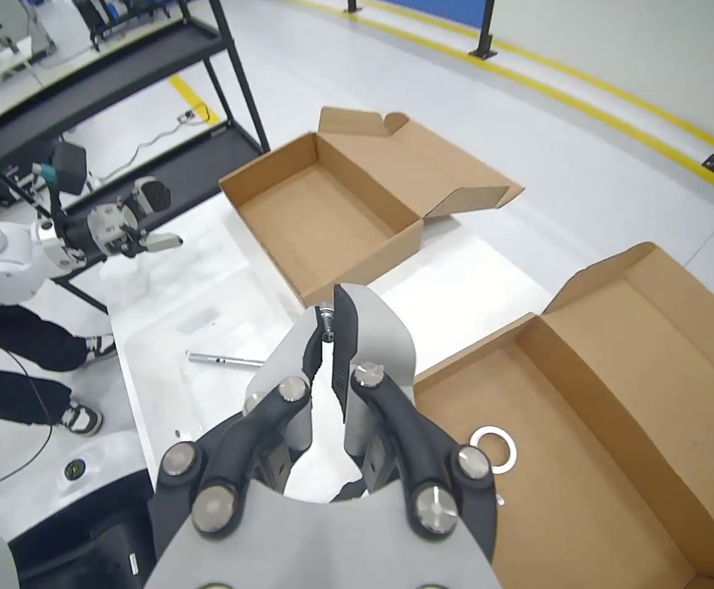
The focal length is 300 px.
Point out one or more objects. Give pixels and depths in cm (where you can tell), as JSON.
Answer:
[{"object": "silver rod", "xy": [226, 359], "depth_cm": 41.8}, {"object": "small metal fitting", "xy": [323, 313], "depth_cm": 12.1}, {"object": "white ring", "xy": [492, 448]}, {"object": "brown cardboard box", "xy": [600, 386], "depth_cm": 31.5}]

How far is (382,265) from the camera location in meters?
0.455

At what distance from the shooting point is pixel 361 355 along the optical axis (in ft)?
0.313

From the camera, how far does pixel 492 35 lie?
170.6 centimetres

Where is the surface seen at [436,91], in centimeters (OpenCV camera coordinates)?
(46.6, -119.0, 173.0)

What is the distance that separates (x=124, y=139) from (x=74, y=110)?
1.651 m

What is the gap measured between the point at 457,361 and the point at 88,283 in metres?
1.724

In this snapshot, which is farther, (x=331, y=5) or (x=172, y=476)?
(x=331, y=5)

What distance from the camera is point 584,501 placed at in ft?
1.031

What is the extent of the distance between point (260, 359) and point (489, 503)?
1.305ft

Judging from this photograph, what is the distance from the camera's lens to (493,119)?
5.132ft

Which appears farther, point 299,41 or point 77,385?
point 299,41

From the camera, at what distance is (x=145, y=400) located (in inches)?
15.79

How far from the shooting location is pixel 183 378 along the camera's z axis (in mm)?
413

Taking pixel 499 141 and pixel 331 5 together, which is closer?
pixel 499 141

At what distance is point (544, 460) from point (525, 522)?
0.219 feet

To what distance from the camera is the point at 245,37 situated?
8.185 ft

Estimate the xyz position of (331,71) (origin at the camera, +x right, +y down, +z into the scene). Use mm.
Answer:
(-180, -1536, 1983)
